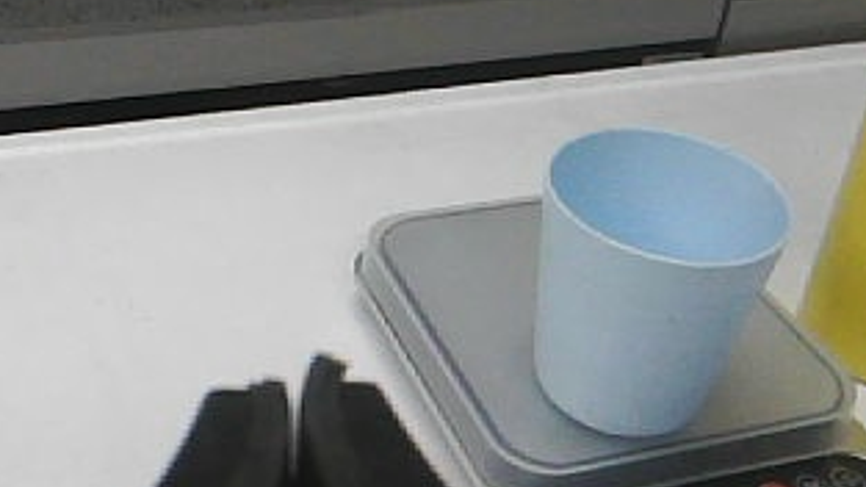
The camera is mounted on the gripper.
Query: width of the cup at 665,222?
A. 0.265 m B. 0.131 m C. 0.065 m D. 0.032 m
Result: C.
